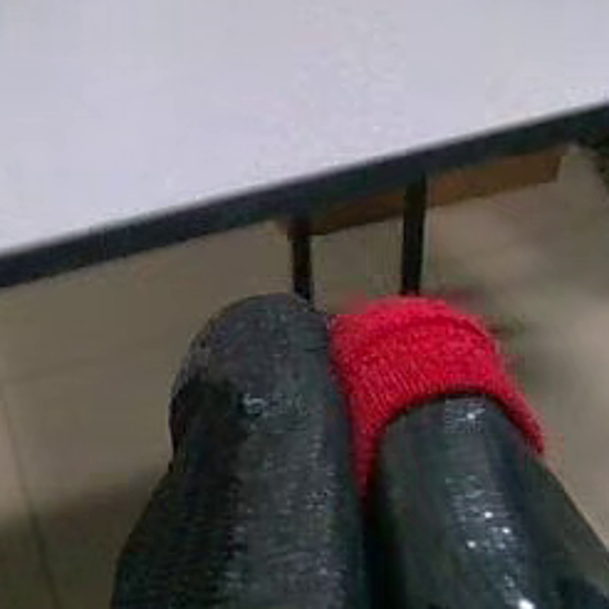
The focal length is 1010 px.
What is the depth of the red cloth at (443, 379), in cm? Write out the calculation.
Actual size ≈ 1.3 cm
Edges: (350, 401), (504, 366)
Size in pixels = √((504 - 350)² + (401 - 366)²) = 158 px
Distance from the camera = focal length · actual size / size in pixels = 1010 · 1.3 / 158 = 8.3 cm
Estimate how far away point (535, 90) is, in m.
0.422
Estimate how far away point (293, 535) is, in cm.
6.2
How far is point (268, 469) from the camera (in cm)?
6.6
